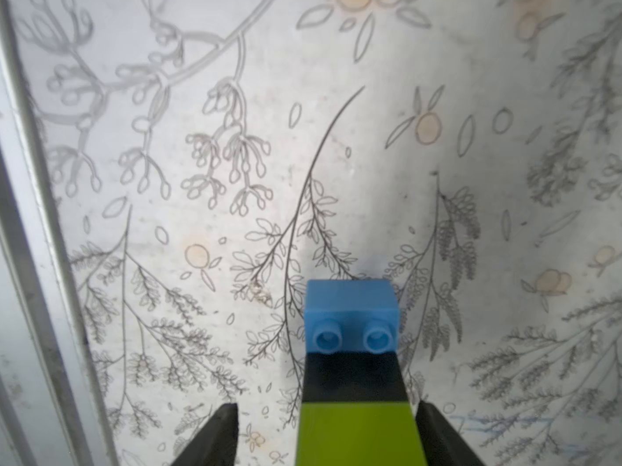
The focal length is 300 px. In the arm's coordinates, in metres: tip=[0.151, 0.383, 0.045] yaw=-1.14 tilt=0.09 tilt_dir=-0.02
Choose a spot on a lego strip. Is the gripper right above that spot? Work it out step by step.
Lego strip: pixel (353, 376)
Going straight down, the gripper lands at: (327, 419)
Error right in the image ~ 0.008 m
Error up in the image ~ 0.014 m
Image right, in the arm's axes = (cos(yaw), sin(yaw)) = (cos(-1.14), sin(-1.14)) = (0.418, -0.909)
Image up, in the arm's axes = (-sin(yaw), cos(yaw)) = (0.909, 0.418)
Move = error right * image right + error up * image up = 0.008 * (0.418, -0.909) + 0.014 * (0.909, 0.418) = (0.016, -0.001) m
Target = tip + move = (0.151, 0.383) + (0.016, -0.001) = (0.167, 0.382) m
Distance to move = sqrt(0.016**2 + (-0.001)**2) = 0.016 m
Lined up (within 0.02 m)? 0.016 < 0.02, so yes
